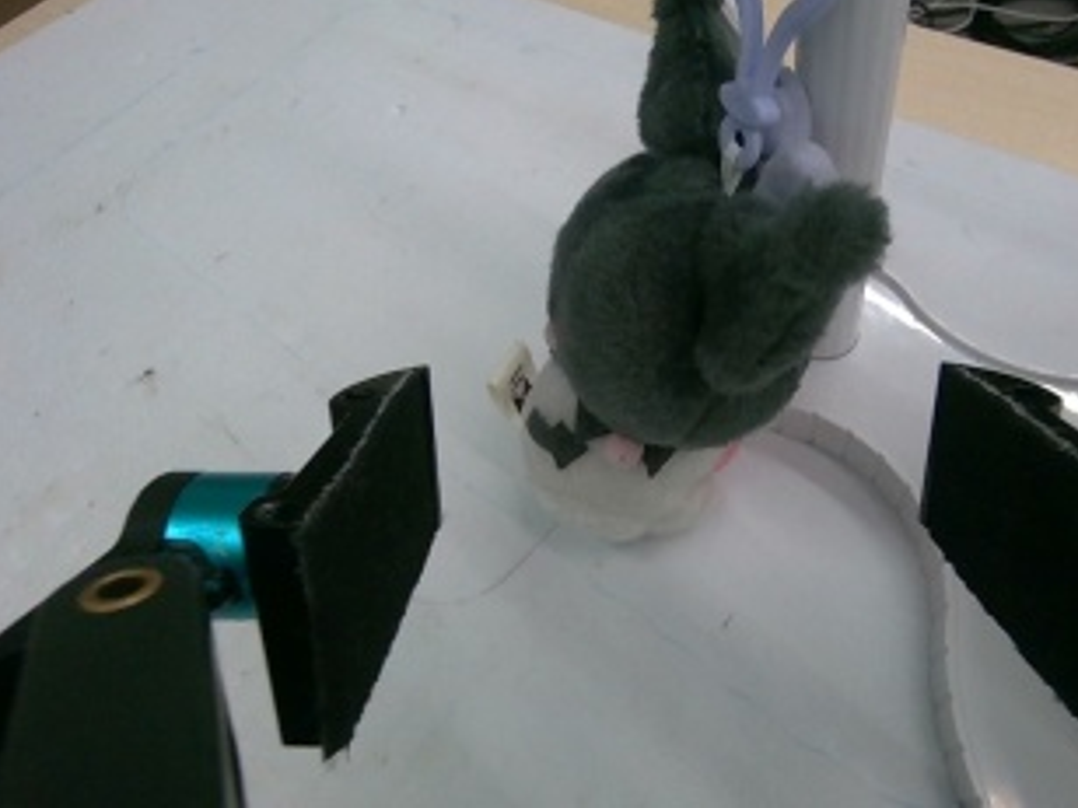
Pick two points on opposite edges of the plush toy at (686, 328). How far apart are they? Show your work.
Actual size ~ 11.4 cm
Edges: (603, 534), (789, 74)
Size in pixels = sqrt((789 - 603)**2 + (534 - 74)**2) = 496 px
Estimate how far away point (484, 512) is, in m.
0.224
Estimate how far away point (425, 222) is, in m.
0.298
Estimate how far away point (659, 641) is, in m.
0.196
